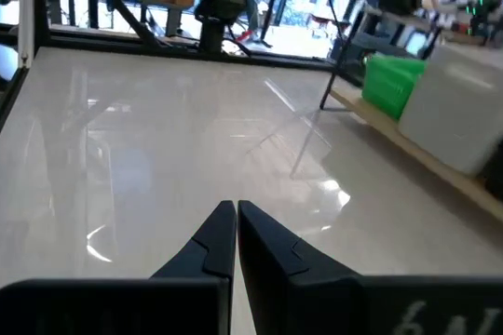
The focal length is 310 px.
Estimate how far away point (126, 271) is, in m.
0.241
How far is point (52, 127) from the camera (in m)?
0.381
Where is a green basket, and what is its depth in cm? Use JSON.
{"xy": [394, 73], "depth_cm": 49.1}
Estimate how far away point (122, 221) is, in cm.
28.2
